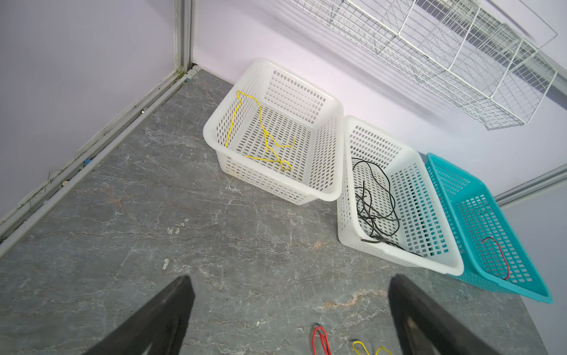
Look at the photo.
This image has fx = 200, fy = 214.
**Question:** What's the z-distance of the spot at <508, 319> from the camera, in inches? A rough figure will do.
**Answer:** 20 in

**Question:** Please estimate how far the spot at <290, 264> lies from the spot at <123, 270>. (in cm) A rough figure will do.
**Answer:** 25 cm

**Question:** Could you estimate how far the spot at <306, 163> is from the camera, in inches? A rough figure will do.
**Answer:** 21 in

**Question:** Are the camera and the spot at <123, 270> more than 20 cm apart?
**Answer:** yes

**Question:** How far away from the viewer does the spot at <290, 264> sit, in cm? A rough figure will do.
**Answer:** 37 cm

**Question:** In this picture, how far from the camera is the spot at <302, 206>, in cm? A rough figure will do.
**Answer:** 45 cm

